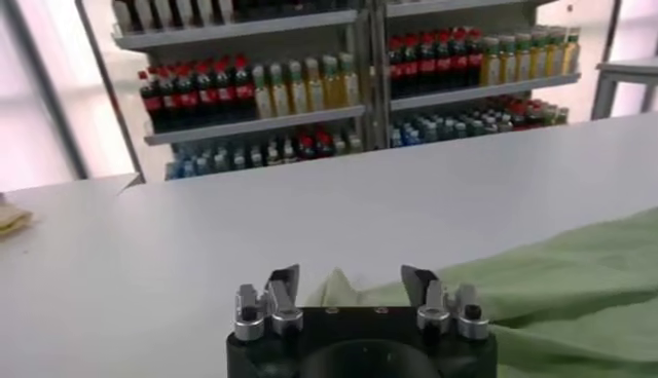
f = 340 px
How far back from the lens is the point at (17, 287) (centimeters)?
Approx. 37.6 cm
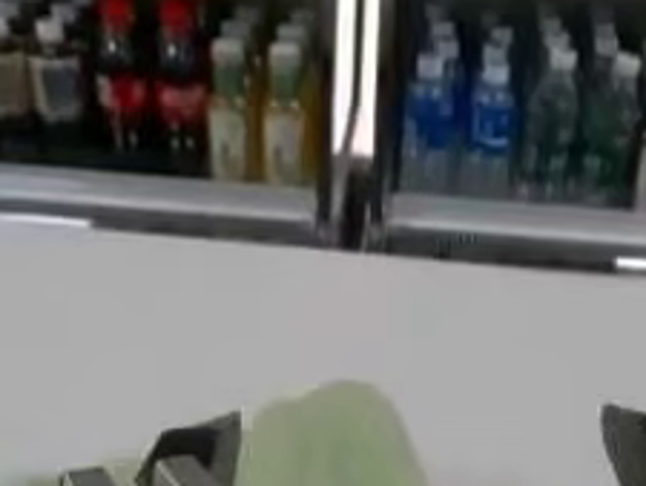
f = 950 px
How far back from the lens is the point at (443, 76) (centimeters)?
Approx. 120.6 cm
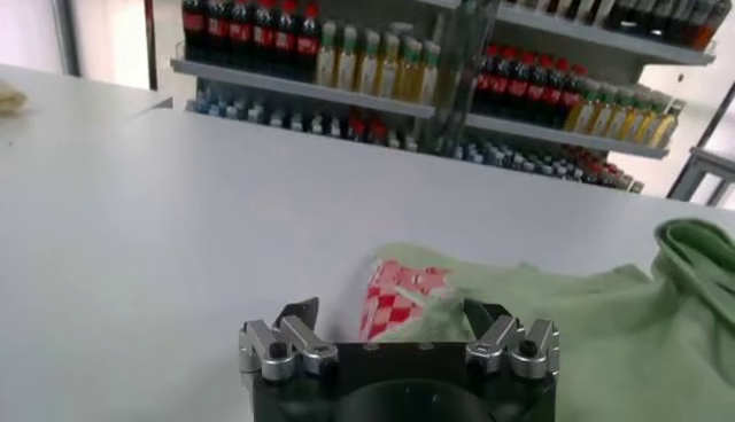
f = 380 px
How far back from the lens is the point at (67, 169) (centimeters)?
Approx. 34.0 cm
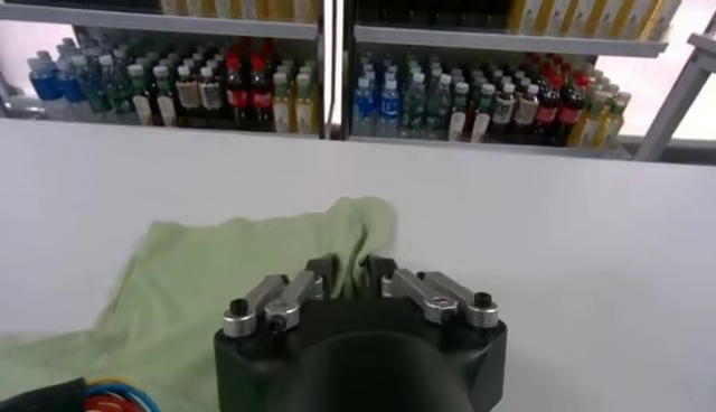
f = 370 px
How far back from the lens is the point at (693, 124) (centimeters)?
Approx. 185.8 cm
